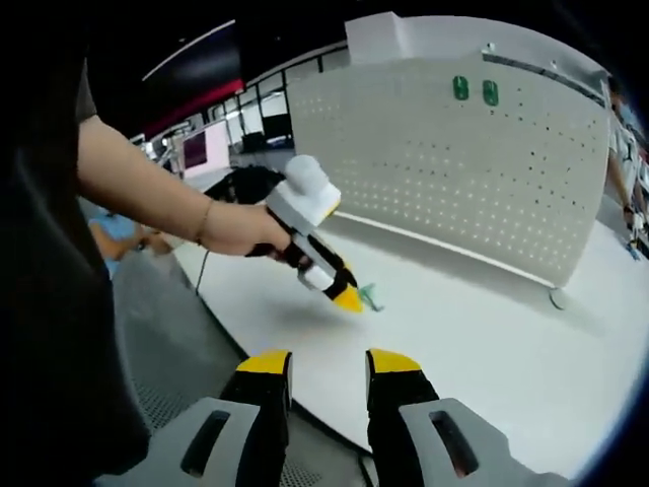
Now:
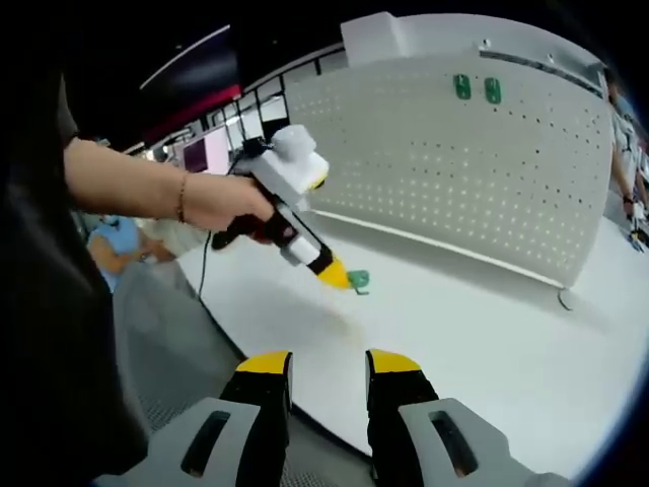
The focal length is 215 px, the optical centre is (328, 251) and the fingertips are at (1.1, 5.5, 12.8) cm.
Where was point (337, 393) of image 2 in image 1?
[334, 388]
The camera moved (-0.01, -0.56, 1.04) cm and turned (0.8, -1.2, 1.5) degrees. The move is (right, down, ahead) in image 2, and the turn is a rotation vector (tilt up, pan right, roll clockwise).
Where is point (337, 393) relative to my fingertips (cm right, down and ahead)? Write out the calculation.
Same point in image 1: (334, 388)
Lens distortion: too large to triangulate
Depth ≈ 21.1 cm
Right of the camera ≈ 1.0 cm
Down from the camera ≈ 16.5 cm
From the fingertips = (right, down, depth) - fingertips = (1.0, 16.5, 21.1) - (1.1, 5.5, 12.8) = (-0.1, 11.0, 8.3) cm
Would the fingertips close on that exact spot? no
